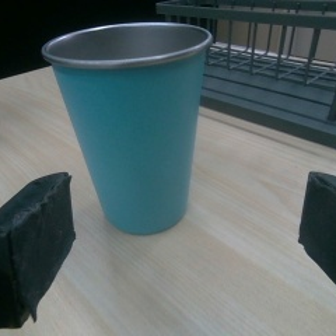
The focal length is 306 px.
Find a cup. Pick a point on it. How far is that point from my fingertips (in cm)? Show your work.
Where the fingertips would meet: pixel (183, 185), depth ≈ 11.2 cm
Cup: pixel (132, 125), depth ≈ 14.5 cm
Forward = object depth - fingertip depth = 14.5 - 11.2 = 3.3 cm
Right of the fingertips ≈ -2.2 cm
Down from the fingertips ≈ -2.7 cm
Distance = √(forward² + right² + down²) = √(3.3² + (-2.2)² + (-2.7)²) = 4.8 cm
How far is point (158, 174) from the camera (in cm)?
16.8
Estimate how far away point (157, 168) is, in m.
0.165
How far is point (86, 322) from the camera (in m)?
0.151
